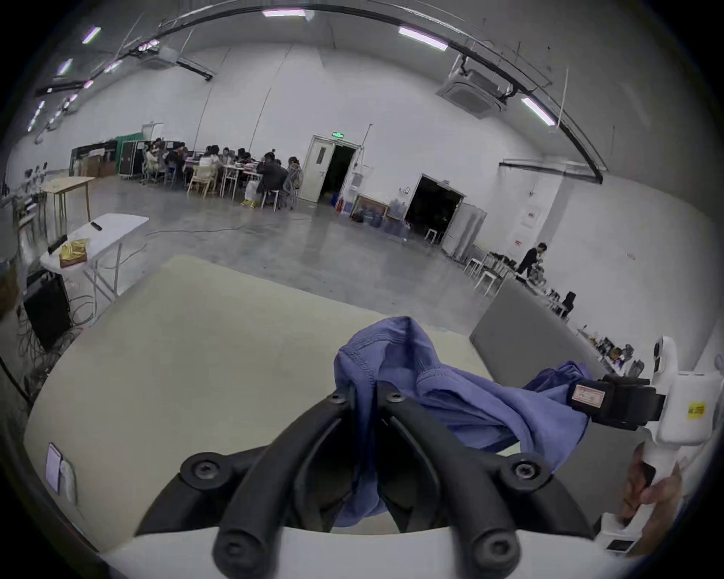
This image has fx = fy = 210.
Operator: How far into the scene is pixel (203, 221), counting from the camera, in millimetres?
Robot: Estimated at 2646 mm.
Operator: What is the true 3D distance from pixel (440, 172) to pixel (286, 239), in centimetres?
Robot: It's about 539.0 cm.
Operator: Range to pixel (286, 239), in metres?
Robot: 3.117 m.
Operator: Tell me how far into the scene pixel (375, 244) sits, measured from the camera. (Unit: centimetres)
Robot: I'd say 459.4 cm.
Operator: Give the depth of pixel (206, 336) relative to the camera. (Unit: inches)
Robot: Roughly 26.2 in.
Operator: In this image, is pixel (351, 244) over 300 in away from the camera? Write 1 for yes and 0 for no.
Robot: 0
